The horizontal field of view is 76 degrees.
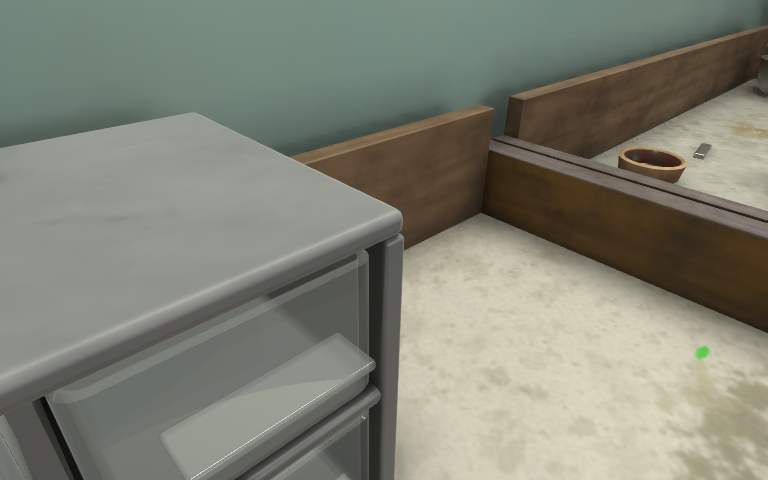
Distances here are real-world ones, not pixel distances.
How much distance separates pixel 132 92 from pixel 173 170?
11.2 centimetres

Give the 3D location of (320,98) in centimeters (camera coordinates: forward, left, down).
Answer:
(31.7, 4.1, -9.1)

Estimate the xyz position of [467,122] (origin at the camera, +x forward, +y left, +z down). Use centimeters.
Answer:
(35.9, -6.1, -8.5)

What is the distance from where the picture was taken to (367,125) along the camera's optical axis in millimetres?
354

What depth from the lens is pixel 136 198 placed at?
0.454 feet

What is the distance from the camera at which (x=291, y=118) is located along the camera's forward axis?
1.010 ft

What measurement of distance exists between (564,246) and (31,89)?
336 mm

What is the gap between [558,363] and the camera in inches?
10.52

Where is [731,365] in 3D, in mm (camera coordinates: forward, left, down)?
(268, -188, 68)

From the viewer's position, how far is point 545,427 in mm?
231

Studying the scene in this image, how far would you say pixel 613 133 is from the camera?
1.817 ft

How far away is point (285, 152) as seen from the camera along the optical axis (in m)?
0.314

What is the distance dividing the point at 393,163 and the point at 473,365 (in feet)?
0.447

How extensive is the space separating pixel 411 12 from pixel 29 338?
320 mm

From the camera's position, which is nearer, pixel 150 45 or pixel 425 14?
pixel 150 45

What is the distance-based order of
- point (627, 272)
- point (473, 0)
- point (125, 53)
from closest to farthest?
point (125, 53)
point (627, 272)
point (473, 0)

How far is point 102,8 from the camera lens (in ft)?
0.717

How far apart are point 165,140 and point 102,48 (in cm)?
8.2

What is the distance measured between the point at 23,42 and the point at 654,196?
1.141 ft

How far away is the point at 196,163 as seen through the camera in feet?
0.531

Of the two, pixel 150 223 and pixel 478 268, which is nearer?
pixel 150 223

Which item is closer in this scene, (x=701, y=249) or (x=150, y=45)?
(x=150, y=45)

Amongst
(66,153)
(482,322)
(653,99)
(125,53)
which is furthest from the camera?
(653,99)
